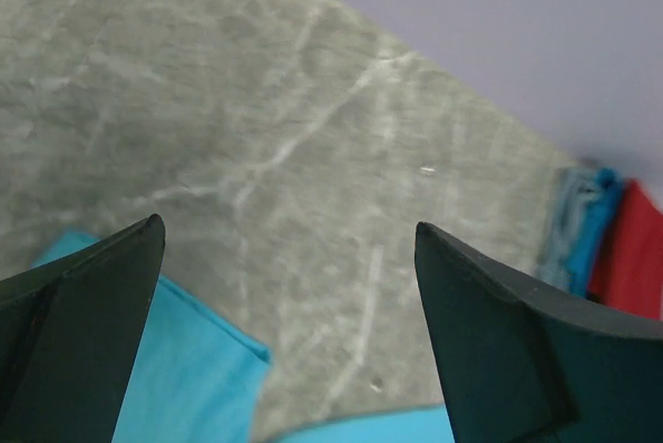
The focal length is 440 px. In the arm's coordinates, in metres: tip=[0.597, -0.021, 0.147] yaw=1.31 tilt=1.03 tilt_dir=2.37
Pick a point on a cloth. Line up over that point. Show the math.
Cloth: pixel (198, 373)
Going straight down, the gripper lands at: (157, 200)
Error right in the image ≈ 0.027 m
Error up in the image ≈ -0.110 m
Image right, in the arm's axes = (cos(yaw), sin(yaw)) = (cos(1.31), sin(1.31)) = (0.258, 0.966)
Image up, in the arm's axes = (-sin(yaw), cos(yaw)) = (-0.966, 0.258)
Move = error right × image right + error up × image up = 0.027 × (0.258, 0.966) + (-0.110) × (-0.966, 0.258) = (0.113, -0.002) m
New position = tip + move = (0.597, -0.021) + (0.113, -0.002) = (0.710, -0.023) m
Length of the move = √(0.113² + (-0.002)²) = 0.113 m
Lined up before moving (within 0.02 m)? 0.113 ≥ 0.02, so no
